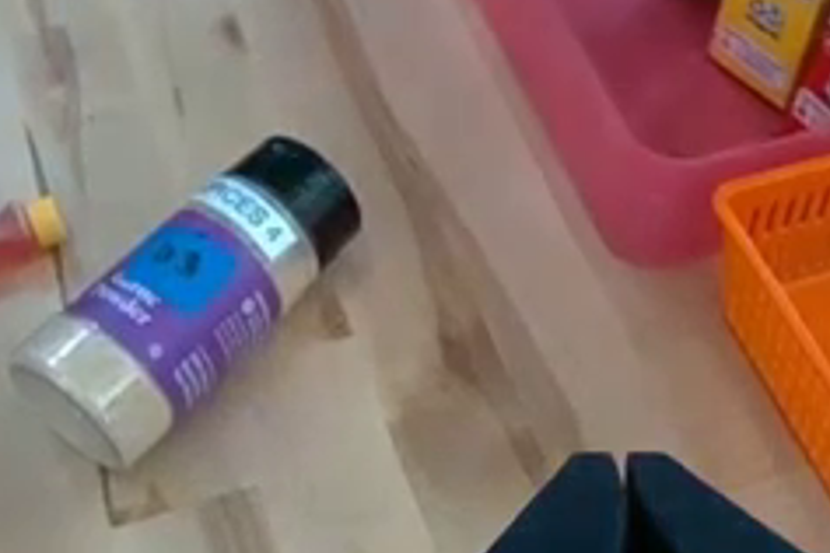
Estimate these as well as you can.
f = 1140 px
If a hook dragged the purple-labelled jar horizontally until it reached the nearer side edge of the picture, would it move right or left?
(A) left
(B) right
A

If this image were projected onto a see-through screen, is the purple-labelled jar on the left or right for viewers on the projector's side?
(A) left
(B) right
A

